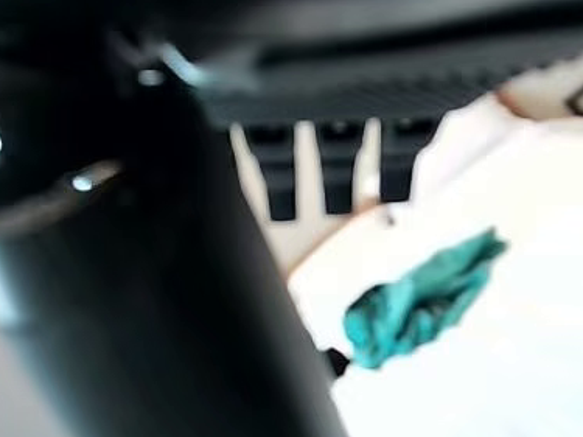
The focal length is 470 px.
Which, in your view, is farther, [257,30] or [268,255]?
[268,255]

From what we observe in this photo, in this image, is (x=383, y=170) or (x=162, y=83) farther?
(x=383, y=170)

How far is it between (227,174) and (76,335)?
0.120ft

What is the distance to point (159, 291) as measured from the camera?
8.0cm

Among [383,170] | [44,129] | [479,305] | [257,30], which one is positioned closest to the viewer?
[257,30]

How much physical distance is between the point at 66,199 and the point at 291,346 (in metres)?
0.05

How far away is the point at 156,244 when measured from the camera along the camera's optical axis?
8.1 cm

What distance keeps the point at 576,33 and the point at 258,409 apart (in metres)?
0.08

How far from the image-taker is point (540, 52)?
59mm

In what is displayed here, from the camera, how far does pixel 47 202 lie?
0.07 metres

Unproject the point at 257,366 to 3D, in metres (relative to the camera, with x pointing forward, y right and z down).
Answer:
(0.086, -0.006, 0.026)

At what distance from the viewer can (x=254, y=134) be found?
4.52 inches

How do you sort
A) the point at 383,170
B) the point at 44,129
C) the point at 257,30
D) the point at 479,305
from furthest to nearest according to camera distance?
the point at 479,305 → the point at 383,170 → the point at 44,129 → the point at 257,30

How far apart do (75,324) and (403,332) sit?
0.66 m

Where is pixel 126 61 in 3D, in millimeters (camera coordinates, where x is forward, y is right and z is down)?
(74, -25, -24)

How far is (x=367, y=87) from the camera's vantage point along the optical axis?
69 millimetres

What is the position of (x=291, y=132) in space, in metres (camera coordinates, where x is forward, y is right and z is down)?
(0.121, 0.000, -0.022)

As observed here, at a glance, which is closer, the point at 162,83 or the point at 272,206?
the point at 162,83

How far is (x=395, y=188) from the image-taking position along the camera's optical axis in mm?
143

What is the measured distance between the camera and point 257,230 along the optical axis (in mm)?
94

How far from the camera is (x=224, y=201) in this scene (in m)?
0.08
